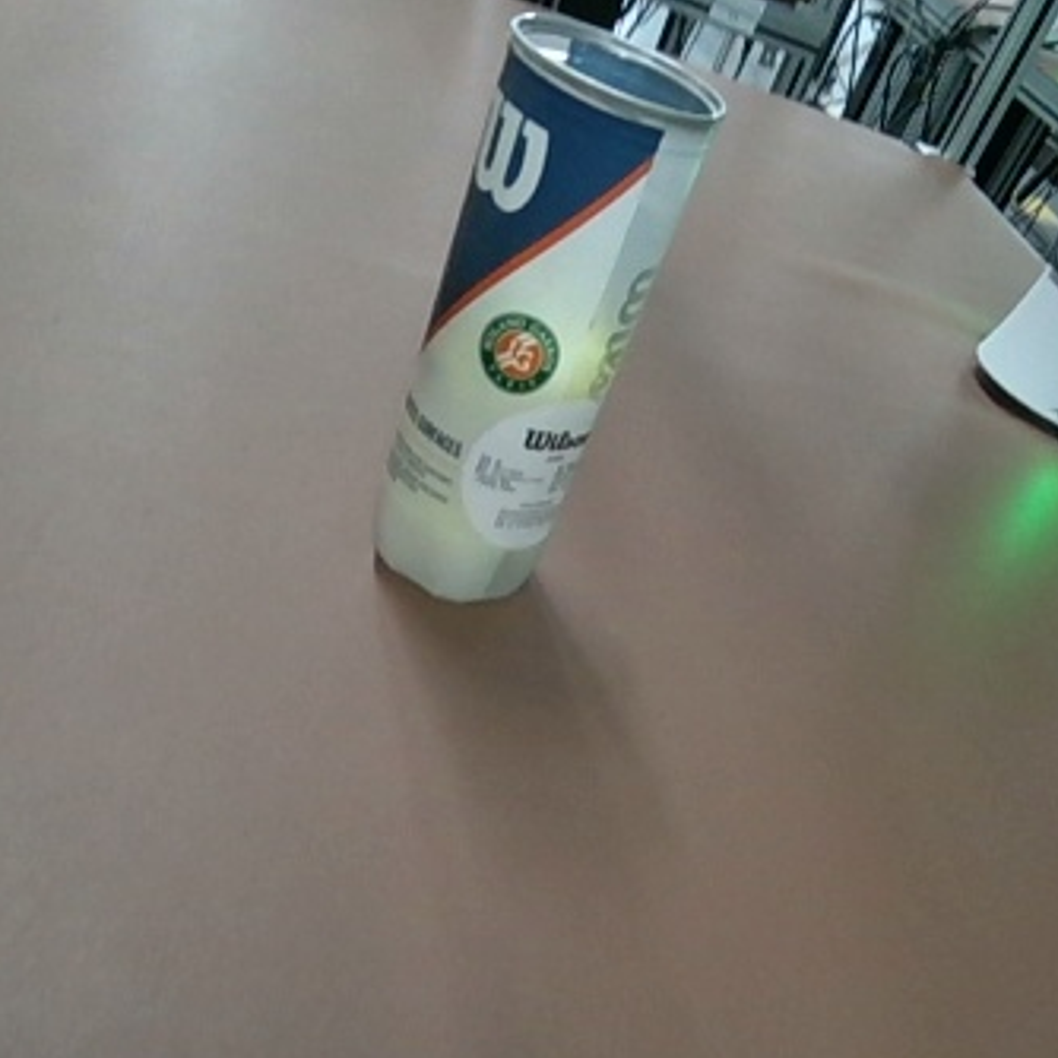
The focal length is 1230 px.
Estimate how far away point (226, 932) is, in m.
0.360
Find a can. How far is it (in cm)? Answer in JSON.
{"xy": [597, 131], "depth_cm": 37.9}
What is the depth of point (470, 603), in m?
0.515
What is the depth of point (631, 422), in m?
0.689
